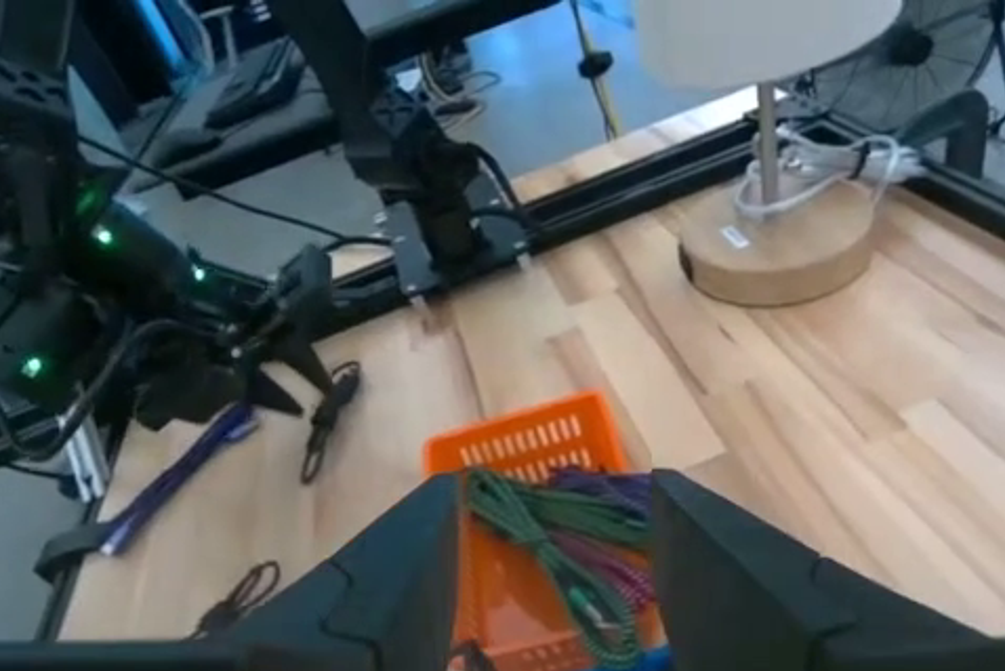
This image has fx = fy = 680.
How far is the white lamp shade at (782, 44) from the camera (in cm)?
38.6
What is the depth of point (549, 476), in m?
0.42
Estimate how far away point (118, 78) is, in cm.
475.3
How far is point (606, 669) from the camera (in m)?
0.28
